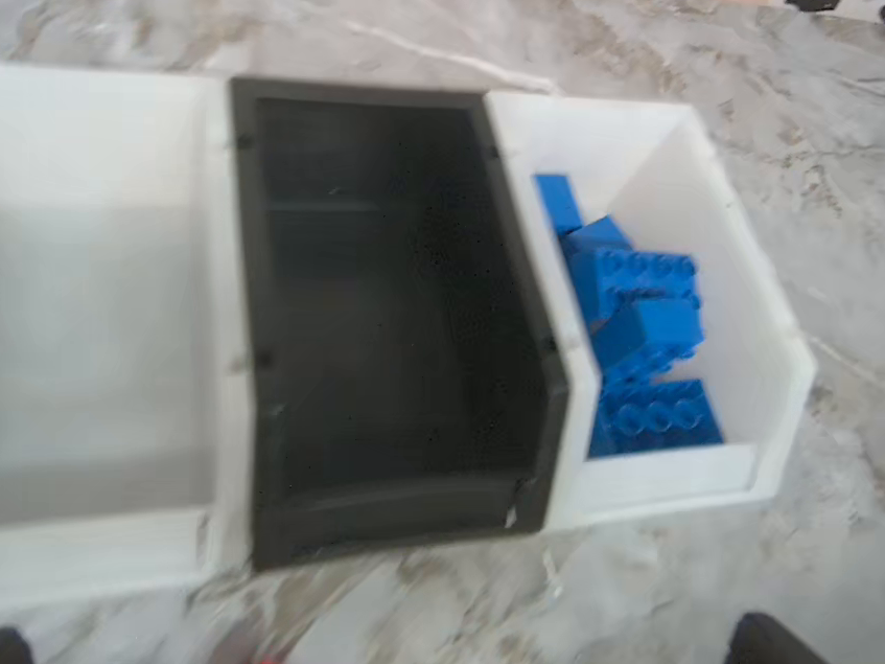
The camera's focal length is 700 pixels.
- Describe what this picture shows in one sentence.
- A slightly blurry view of a black bin between two white bins on a marbled surface, with blue toy bricks in the right-hand white bin.
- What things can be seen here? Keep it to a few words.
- Three bins, toy bricks, a marbled surface
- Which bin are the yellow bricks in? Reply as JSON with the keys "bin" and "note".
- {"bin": "the white bin on the right", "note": "The bricks are blue, not yellow."}
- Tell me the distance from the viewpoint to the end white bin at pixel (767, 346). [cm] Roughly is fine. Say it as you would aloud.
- thirty-two centimetres
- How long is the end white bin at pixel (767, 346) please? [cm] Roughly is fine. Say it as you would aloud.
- eighteen centimetres
